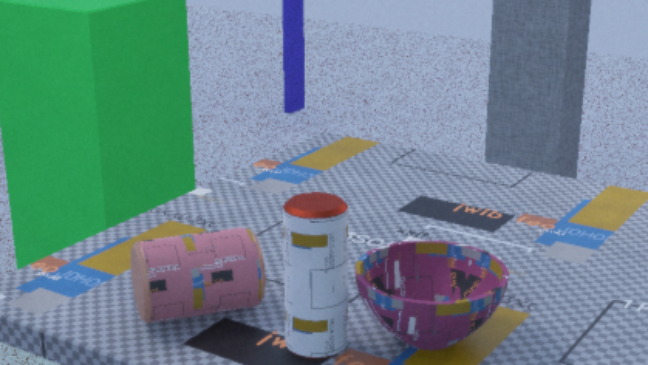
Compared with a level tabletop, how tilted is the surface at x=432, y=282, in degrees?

55°

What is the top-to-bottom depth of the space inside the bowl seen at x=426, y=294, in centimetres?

6 cm

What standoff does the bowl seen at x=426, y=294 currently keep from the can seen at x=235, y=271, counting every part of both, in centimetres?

9 cm

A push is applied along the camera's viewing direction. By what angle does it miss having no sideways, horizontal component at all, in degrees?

70°

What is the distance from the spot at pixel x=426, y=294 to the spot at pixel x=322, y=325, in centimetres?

13 cm

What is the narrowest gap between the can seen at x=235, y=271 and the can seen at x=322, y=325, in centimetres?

4 cm

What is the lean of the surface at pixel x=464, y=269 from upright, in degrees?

22°

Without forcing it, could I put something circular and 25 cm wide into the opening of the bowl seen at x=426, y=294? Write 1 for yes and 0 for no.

0

